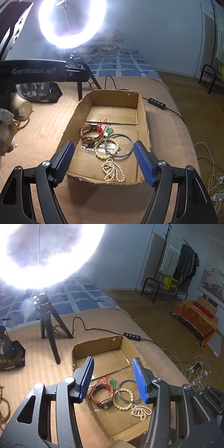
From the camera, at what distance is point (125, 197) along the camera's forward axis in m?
0.161

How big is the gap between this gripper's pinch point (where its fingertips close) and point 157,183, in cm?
8.2

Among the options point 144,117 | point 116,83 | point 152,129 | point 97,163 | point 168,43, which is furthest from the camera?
point 168,43

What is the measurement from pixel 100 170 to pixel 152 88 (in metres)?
0.410

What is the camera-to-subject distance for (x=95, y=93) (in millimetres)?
340

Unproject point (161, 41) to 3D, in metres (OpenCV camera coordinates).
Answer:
(0.752, -1.037, 1.192)

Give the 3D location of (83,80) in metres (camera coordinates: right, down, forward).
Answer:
(-0.039, -0.044, 0.141)

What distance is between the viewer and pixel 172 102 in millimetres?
391

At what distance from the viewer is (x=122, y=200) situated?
0.512ft

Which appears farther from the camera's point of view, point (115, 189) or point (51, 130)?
point (51, 130)

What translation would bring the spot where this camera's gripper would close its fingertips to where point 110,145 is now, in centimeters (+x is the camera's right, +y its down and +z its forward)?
(0.6, 4.3, 12.2)

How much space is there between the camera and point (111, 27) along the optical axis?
824 mm

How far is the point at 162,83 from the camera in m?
0.503

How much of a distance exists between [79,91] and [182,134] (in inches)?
14.99

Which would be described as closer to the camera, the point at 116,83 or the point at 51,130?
the point at 51,130

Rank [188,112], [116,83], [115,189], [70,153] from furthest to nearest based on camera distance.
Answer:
[188,112]
[116,83]
[115,189]
[70,153]

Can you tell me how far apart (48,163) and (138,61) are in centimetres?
96.4

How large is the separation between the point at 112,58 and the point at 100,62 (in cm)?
15.7

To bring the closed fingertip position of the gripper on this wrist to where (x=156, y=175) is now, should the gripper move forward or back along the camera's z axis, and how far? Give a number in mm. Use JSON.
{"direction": "back", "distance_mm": 62}

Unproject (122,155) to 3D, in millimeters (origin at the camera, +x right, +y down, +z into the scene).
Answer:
(25, 98, 229)

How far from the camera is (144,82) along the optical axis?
509mm

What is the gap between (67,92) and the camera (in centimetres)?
46.3

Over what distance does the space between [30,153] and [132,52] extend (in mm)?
1383

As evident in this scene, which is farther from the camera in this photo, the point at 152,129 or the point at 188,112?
the point at 188,112

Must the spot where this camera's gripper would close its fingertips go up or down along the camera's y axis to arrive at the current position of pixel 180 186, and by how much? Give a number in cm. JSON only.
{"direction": "down", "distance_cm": 2.0}

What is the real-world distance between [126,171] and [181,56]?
73.36 inches

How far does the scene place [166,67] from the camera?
1.466 m
